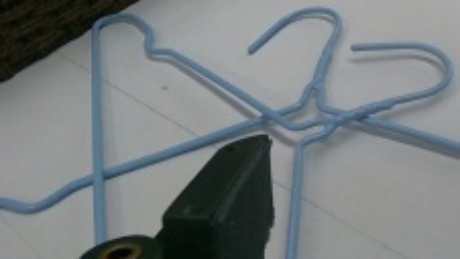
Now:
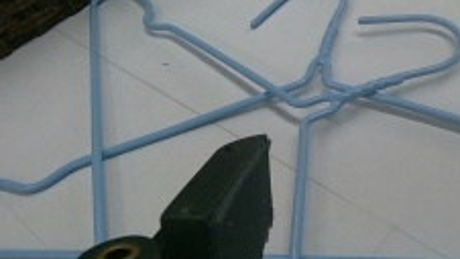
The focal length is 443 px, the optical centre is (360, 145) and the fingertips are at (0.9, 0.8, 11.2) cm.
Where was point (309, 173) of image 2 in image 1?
[304, 193]
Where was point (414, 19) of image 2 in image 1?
[404, 46]
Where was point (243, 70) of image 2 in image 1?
[240, 94]
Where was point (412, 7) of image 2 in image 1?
[402, 35]
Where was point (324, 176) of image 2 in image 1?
[318, 196]
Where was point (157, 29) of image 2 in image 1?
[157, 53]
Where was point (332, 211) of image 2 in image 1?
[325, 229]
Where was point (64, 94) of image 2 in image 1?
[65, 116]
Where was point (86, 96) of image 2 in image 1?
[87, 118]
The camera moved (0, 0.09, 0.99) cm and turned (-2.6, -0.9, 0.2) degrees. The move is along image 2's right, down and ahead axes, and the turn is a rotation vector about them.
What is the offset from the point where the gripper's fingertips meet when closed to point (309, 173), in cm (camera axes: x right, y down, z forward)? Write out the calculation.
Same point in image 1: (304, 193)
Lens distortion: small
Without the rotation = (304, 193) rotated by (2.6, 0.9, -0.2) degrees = (311, 173)
Disparity in x = 311 - 309 = 2 px, too small to triangulate
Estimated depth ≈ 20.3 cm
Right of the camera = (x - centre x) * depth / focal length = (309 - 360) * 20.3 / 443 = -2.3 cm
Down from the camera = (y - centre y) * depth / focal length = (173 - 145) * 20.3 / 443 = 1.3 cm
From the fingertips = (right, down, depth) - fingertips = (-2.3, 1.3, 20.3) - (0.9, 0.8, 11.2) = (-3.2, 0.5, 9.1) cm
If I closed now, would that point be between the fingertips? no
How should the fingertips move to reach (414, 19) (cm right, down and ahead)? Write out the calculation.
Same point in image 1: (404, 46)
Lens distortion: small
Without the rotation = (404, 46) rotated by (2.6, 0.9, -0.2) degrees = (411, 24)
Disparity in y = 24 - 19 = 5 px, too small to triangulate
Estimated depth ≈ 26.0 cm
Right of the camera = (x - centre x) * depth / focal length = (414 - 360) * 26.0 / 443 = 3.2 cm
Down from the camera = (y - centre y) * depth / focal length = (19 - 145) * 26.0 / 443 = -7.4 cm
From the fingertips = (right, down, depth) - fingertips = (3.2, -7.4, 26.0) - (0.9, 0.8, 11.2) = (2.3, -8.2, 14.8) cm
If I closed now, would that point be between the fingertips? no
